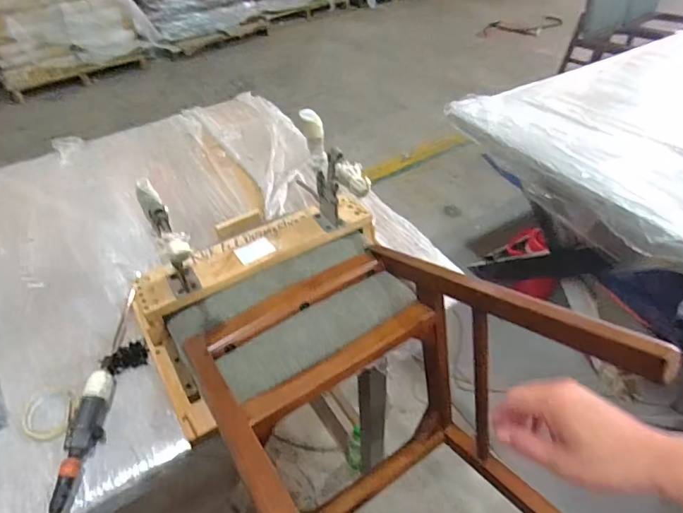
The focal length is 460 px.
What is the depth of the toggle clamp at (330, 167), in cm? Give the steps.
Endpoints: (311, 109), (337, 227)
Real span ≈ 24.0 cm
Apparent span = √((337 − 311)² + (227 − 109)²) = 121 px
Distance from the camera = focal length × real span ÷ apparent span = 460 × 24.0 ÷ 121 = 91.2 cm
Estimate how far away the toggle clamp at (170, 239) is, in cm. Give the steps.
Endpoints: (145, 178), (191, 292)
Real span ≈ 21.0 cm
Apparent span = √((191 − 145)² + (292 − 178)²) = 123 px
Distance from the camera = focal length × real span ÷ apparent span = 460 × 21.0 ÷ 123 = 78.5 cm
